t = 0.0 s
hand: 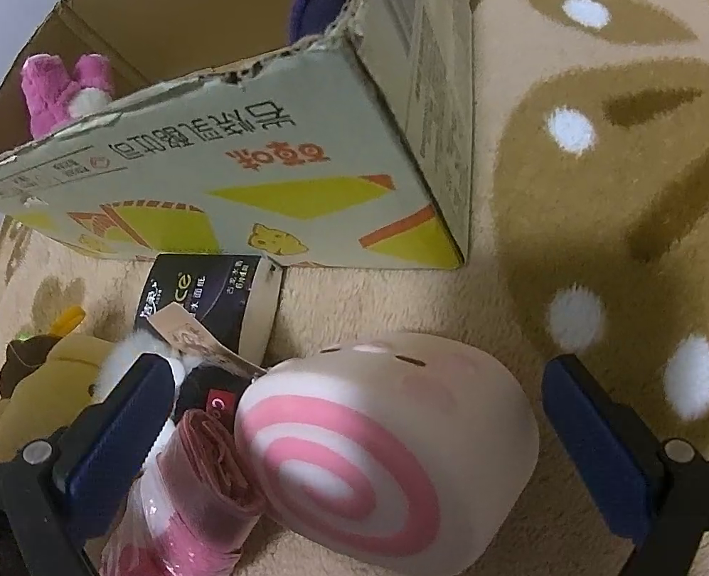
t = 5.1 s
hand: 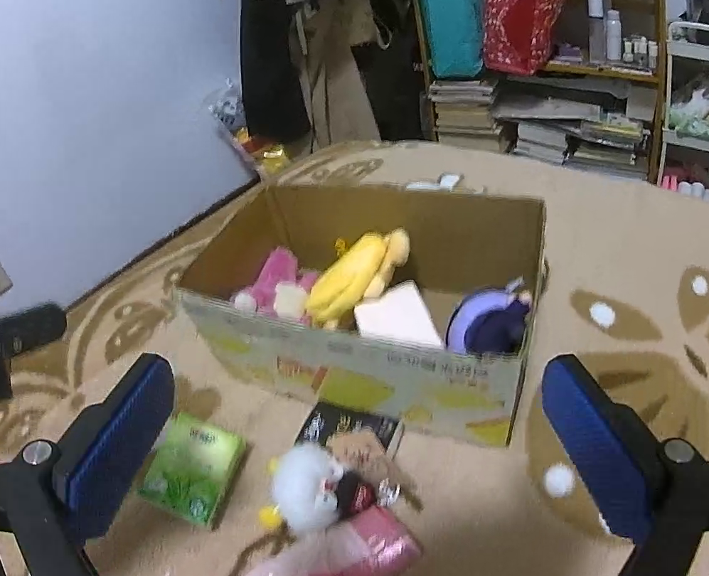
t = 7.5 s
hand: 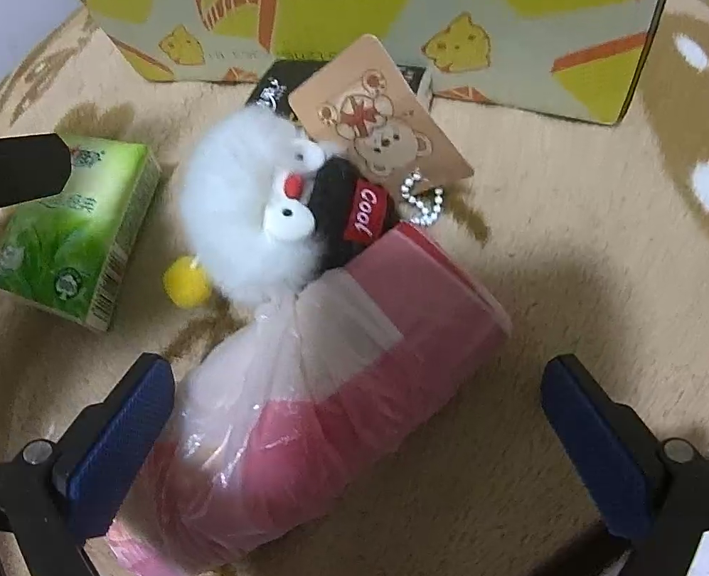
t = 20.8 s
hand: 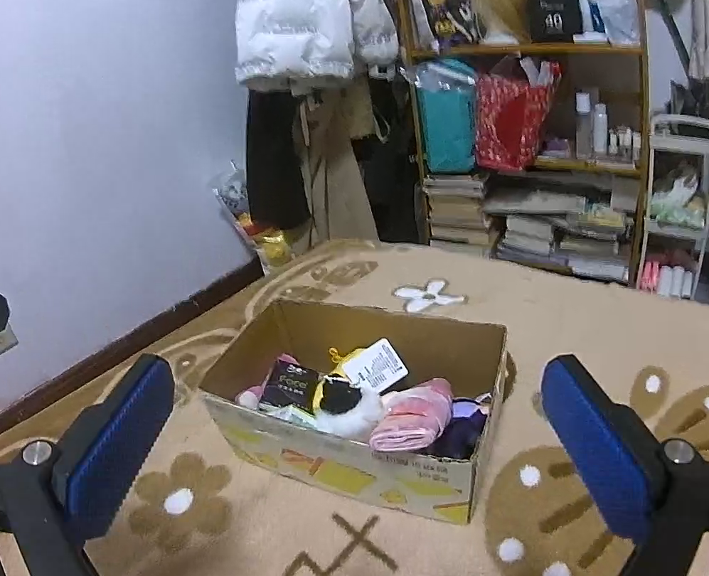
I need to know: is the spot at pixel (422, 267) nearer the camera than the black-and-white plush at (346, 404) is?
no
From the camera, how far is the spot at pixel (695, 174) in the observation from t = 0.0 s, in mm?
126
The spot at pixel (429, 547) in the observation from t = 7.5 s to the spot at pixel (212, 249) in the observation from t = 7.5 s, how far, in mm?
102
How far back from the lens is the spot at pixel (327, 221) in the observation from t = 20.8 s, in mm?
1433
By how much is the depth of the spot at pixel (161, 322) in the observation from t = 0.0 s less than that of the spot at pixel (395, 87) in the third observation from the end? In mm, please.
1119
